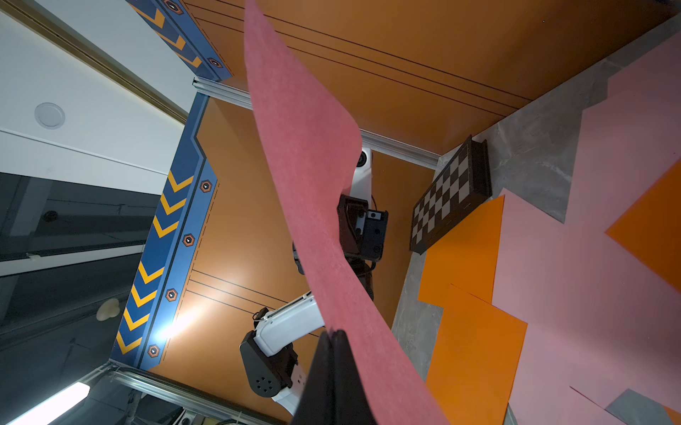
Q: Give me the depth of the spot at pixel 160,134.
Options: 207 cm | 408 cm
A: 207 cm
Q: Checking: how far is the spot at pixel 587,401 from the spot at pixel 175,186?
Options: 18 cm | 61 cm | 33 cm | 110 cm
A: 110 cm
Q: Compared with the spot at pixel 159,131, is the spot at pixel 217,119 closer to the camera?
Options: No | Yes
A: Yes
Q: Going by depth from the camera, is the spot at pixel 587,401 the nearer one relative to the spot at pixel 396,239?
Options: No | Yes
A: Yes
